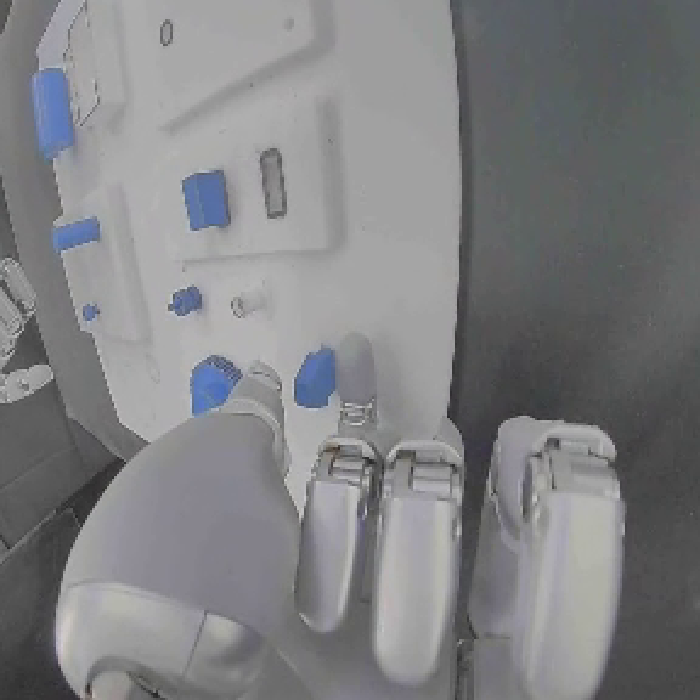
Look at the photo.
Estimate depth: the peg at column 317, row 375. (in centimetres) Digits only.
15.0
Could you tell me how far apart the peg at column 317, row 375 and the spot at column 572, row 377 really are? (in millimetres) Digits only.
109
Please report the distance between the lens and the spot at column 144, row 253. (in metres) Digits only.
0.208
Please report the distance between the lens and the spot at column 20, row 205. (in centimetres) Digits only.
34.0
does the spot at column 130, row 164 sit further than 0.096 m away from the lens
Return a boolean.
True
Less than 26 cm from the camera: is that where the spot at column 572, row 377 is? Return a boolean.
True
